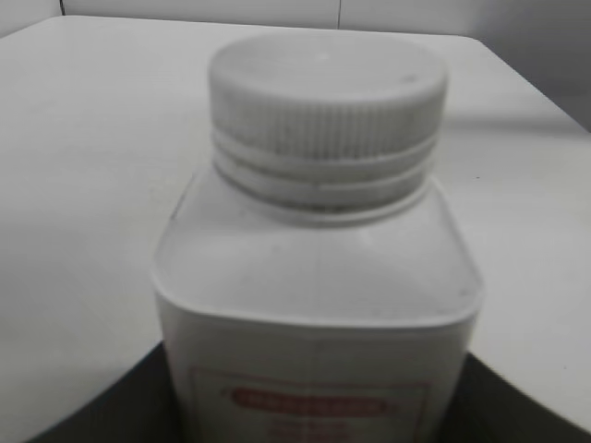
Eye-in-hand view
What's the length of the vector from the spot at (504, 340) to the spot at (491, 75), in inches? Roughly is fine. 15 in
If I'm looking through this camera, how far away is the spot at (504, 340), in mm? 186 mm
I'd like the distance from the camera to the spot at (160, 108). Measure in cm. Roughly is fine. 37 cm
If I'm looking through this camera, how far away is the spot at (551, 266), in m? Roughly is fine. 0.23 m
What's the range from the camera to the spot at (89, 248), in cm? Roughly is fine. 22 cm
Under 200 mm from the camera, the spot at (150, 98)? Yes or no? no
